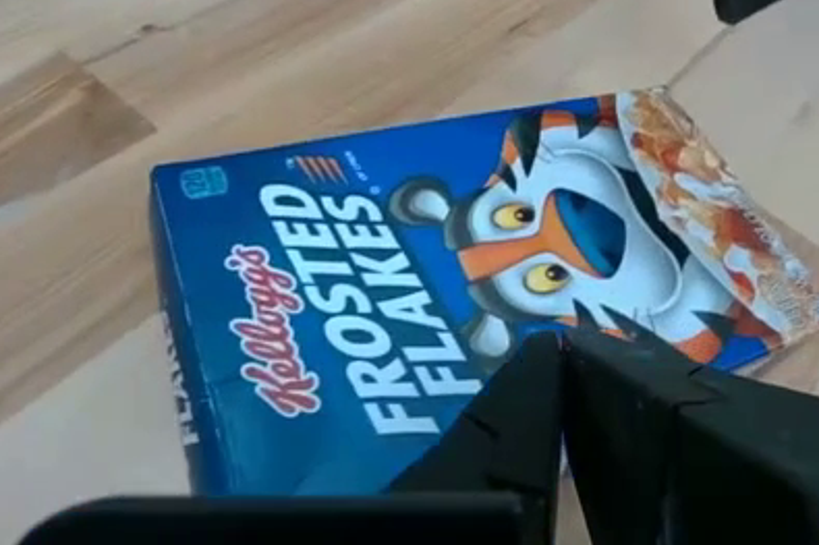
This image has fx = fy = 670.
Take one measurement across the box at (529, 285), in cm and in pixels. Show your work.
True size ≈ 12.4 cm
Edges: (171, 344), (783, 244)
Size in pixels = √((783 − 171)² + (344 − 244)²) = 620 px
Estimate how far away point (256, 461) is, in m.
0.097
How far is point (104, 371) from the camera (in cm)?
14.3
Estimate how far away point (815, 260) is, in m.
0.211
